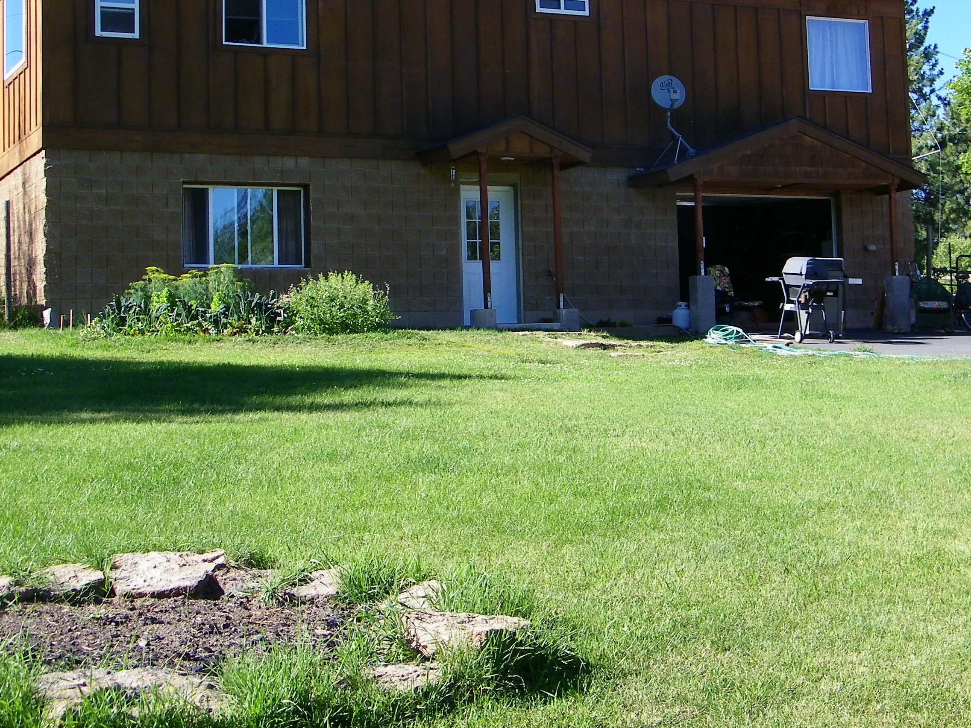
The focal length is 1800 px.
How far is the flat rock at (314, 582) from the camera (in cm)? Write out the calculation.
Endpoints: (286, 592), (340, 583)
Actual size ≈ 21.8 cm
Apparent size = √((340 − 286)² + (592 − 583)²) = 55 px
Depth = focal length × actual size ÷ apparent size = 1800 × 21.8 ÷ 55 = 713.5 cm
